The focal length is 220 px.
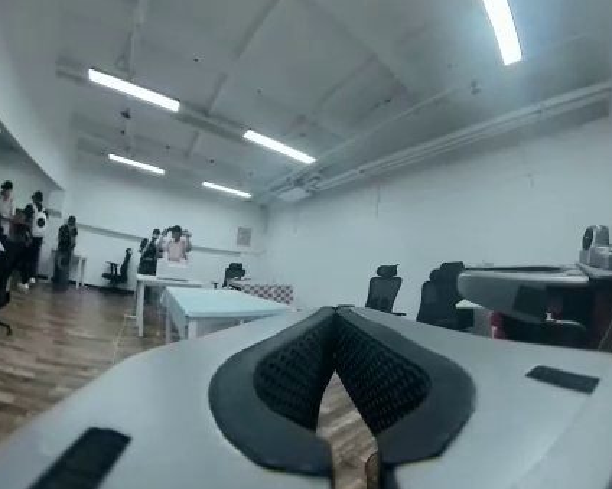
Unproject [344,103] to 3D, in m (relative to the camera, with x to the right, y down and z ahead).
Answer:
(0.597, -2.330, 3.080)

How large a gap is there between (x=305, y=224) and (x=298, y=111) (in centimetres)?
283.6

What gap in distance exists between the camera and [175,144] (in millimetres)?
4255

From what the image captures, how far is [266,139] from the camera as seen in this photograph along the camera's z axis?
2.915 metres

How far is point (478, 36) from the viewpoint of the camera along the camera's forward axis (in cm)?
141.8

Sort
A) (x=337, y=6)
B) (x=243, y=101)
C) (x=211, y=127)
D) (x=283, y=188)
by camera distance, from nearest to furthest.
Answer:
1. (x=337, y=6)
2. (x=243, y=101)
3. (x=211, y=127)
4. (x=283, y=188)

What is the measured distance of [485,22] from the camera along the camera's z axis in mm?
1197

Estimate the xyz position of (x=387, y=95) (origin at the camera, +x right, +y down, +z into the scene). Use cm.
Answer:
(129.0, -237.9, 283.2)

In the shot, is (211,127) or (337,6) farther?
(211,127)

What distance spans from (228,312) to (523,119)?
11.745 feet

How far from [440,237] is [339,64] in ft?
9.626

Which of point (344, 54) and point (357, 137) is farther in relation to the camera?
point (357, 137)

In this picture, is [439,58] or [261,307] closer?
[261,307]

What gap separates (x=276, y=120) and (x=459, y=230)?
3.592 meters

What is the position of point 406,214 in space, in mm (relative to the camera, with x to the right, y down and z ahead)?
(1668, -471, 3372)

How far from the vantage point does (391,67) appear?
87.26 inches

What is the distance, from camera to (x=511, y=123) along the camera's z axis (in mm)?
1666

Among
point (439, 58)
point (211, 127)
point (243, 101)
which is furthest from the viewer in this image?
point (211, 127)

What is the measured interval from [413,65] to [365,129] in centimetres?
152.7

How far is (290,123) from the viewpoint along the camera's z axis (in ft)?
12.021

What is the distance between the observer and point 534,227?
6.055 feet

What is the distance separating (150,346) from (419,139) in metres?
5.049

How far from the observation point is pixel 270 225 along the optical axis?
22.612ft
